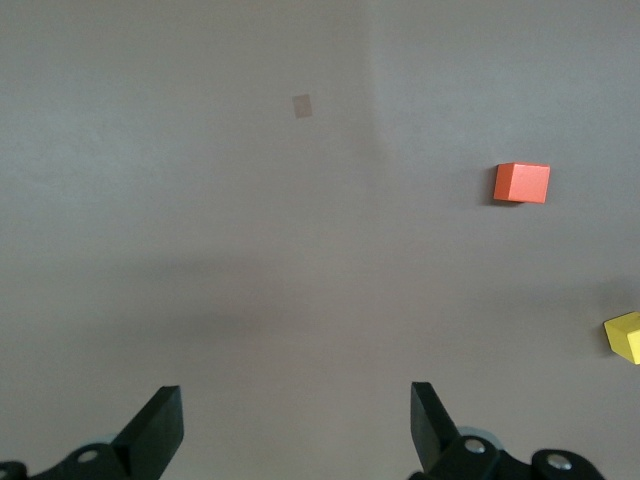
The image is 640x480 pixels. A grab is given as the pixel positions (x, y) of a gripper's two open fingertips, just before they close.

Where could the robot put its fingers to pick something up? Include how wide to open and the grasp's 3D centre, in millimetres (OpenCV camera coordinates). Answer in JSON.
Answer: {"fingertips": [[500, 159], [528, 210]], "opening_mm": 82, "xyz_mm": [262, -81, 528]}

